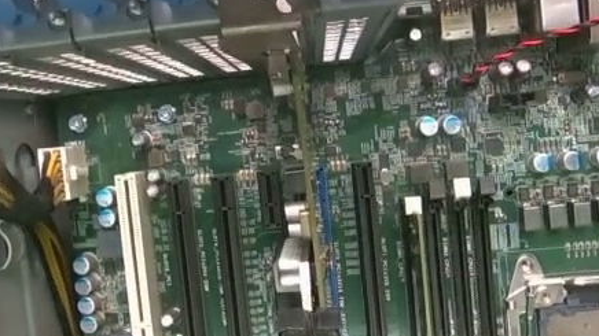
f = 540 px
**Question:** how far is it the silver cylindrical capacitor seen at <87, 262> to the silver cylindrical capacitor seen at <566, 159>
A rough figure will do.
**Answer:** The straight-line distance between the silver cylindrical capacitor seen at <87, 262> and the silver cylindrical capacitor seen at <566, 159> is 8 inches.

